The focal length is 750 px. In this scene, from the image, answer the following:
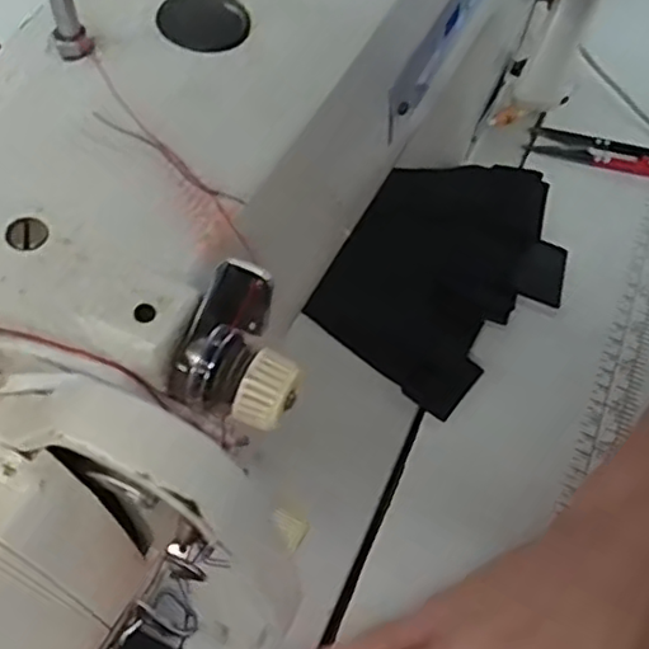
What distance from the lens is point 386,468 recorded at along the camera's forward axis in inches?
13.85

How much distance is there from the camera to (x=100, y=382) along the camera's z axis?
0.128m

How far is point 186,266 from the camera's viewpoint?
144 mm

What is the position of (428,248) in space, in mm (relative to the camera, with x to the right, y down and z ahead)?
(52, -38, 383)

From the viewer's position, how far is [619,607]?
259 millimetres

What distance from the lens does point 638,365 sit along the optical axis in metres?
0.393

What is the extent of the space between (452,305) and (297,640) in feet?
0.571

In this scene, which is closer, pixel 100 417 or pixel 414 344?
pixel 100 417

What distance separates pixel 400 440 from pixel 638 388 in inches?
4.94

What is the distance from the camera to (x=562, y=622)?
0.842ft

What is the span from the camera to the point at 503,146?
0.482 meters

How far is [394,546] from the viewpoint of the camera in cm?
33.6

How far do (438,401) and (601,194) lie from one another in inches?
7.20

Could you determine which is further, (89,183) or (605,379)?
(605,379)

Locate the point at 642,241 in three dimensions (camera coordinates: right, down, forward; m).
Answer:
(0.182, -0.047, 0.441)

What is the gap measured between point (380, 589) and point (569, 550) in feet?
0.294

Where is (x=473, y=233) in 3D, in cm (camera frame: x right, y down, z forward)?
(7.5, -4.6, 38.7)

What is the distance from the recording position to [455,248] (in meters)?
0.384

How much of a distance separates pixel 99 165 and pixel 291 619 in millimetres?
232

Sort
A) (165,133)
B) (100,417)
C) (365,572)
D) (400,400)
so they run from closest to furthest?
(100,417) < (165,133) < (365,572) < (400,400)

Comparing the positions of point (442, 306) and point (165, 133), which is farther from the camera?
point (442, 306)

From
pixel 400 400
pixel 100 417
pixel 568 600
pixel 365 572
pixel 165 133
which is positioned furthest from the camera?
pixel 400 400

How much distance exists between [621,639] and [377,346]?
172 millimetres
